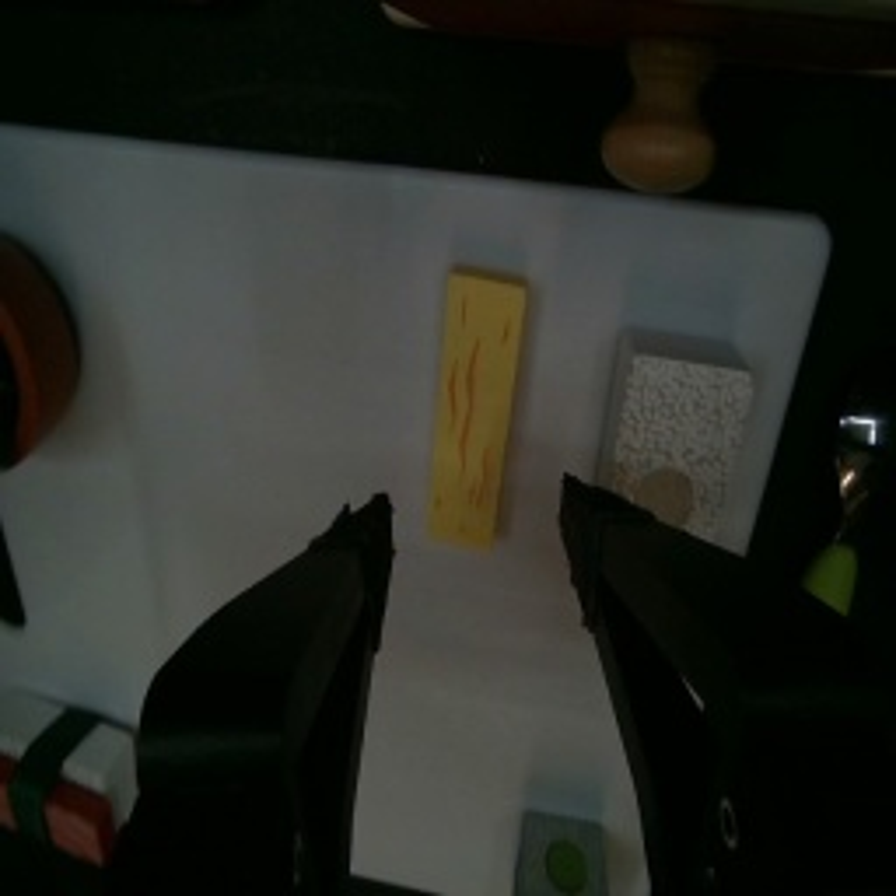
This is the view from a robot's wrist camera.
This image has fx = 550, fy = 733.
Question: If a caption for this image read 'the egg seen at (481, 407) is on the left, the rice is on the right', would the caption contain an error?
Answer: no

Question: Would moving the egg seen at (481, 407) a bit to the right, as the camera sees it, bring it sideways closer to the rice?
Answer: yes

